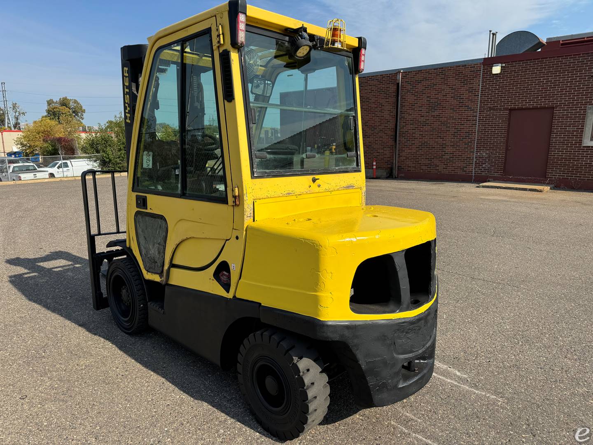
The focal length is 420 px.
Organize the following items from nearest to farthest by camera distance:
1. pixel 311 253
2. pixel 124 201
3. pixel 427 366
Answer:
pixel 311 253, pixel 427 366, pixel 124 201

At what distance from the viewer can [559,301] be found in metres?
4.95

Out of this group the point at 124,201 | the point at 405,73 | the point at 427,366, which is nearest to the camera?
the point at 427,366

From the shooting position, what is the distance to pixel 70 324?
4.40 meters

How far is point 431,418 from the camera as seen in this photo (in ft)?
9.40

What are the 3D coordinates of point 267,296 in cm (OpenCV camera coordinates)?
(-18, 46, 259)

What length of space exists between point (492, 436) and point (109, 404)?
2625mm

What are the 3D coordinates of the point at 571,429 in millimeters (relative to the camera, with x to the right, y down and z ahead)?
(1805, 1360, 2746)

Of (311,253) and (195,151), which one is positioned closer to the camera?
(311,253)

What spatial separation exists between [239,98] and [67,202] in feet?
41.9

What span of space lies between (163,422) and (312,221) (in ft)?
5.51

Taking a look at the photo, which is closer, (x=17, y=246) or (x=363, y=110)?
(x=17, y=246)

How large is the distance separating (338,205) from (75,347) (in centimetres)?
279

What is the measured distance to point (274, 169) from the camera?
2.90 metres

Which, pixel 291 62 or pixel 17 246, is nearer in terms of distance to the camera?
pixel 291 62

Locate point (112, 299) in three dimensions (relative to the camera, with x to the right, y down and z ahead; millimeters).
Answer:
(-1908, 799, 4336)

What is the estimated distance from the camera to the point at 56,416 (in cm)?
290

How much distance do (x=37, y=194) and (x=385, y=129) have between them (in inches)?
583

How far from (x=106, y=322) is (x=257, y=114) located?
3.00 metres

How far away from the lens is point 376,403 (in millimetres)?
2533

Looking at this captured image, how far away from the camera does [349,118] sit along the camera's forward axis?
352 centimetres

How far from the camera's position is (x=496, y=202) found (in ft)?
39.1

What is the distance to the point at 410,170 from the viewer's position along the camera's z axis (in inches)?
752
